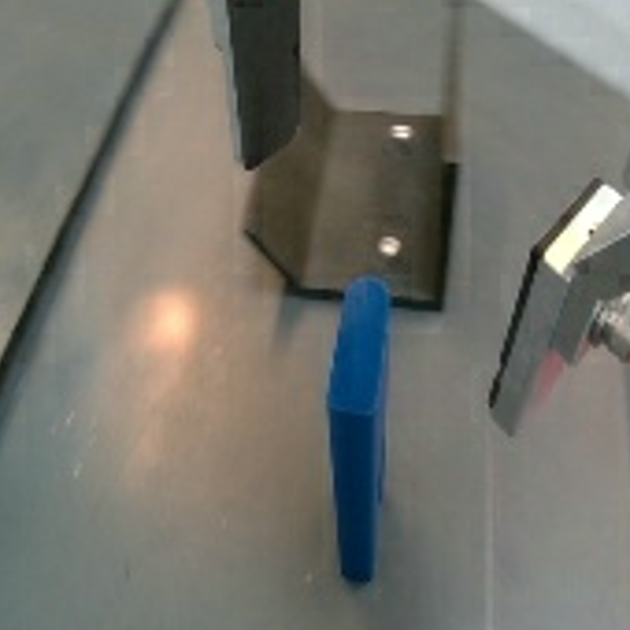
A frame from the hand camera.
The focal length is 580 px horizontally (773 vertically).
[request] Determine whether the spot at pixel 131,105 is located at a distance greater than 70 cm from the camera.
[A] Yes [B] No
[reply] B
[request] What is the depth value of the spot at pixel 61,491?
[A] 19 cm [B] 28 cm [C] 13 cm
[reply] B
[request] Who's closer to the camera, the spot at pixel 183,617 or the spot at pixel 439,146?
[A] the spot at pixel 183,617 [B] the spot at pixel 439,146
[reply] A
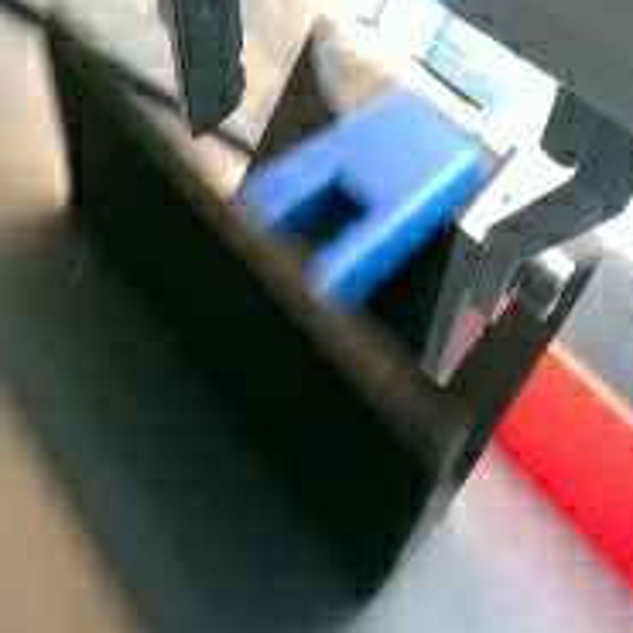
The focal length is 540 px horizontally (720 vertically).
[request] Determine whether the spot at pixel 491,607 is located at a distance greater than 7.5 cm from the camera.
[A] No [B] Yes
[reply] B
[request] What is the depth value of the spot at pixel 186,350?
[A] 13 cm [B] 9 cm [C] 6 cm [D] 4 cm
[reply] A
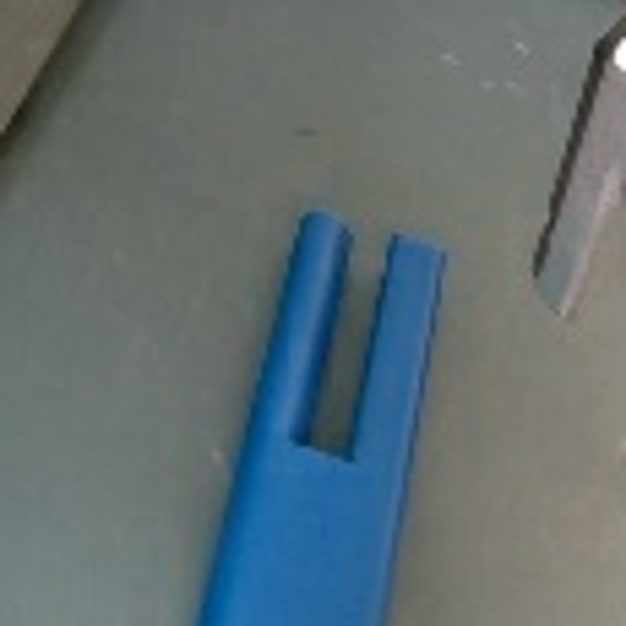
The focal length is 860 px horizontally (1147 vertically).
[request] Determine whether the spot at pixel 476,579 is located at a distance greater than 36 cm from the camera.
[A] No [B] Yes
[reply] A
[request] What is the depth value of the spot at pixel 84,198?
[A] 24 cm [B] 16 cm
[reply] A
